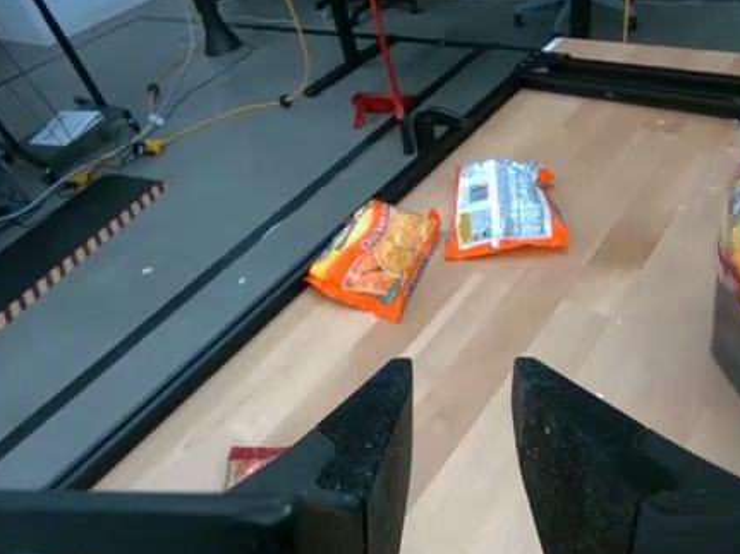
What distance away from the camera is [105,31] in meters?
4.626

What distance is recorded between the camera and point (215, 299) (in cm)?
196.2

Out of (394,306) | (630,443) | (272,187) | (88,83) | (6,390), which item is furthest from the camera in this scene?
(88,83)

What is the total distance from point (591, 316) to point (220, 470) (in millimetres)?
342

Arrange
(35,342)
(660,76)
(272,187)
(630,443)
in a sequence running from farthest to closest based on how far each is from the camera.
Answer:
(272,187)
(35,342)
(660,76)
(630,443)

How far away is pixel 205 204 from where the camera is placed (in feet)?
7.952

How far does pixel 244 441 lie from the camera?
47.4 cm

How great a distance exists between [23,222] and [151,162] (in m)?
0.640

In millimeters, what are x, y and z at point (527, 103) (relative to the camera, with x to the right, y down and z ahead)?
(224, -246, 775)

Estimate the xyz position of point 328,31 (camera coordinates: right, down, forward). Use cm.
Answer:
(-25.6, -155.7, 355.7)

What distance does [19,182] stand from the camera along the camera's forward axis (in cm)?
297.1

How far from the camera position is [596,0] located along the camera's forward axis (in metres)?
2.695

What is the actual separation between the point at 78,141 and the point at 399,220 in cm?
284.3

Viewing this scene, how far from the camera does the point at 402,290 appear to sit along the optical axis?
546 millimetres

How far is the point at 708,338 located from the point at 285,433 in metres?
0.359

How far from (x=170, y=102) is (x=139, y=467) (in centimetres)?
318.6

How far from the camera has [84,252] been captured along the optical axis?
2.384 m

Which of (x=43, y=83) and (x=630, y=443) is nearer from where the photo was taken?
(x=630, y=443)

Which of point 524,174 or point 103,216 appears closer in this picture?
point 524,174

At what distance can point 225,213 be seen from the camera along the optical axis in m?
2.338

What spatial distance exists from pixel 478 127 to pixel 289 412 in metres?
0.470

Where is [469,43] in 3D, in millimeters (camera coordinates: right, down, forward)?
(536, -1249, 2948)
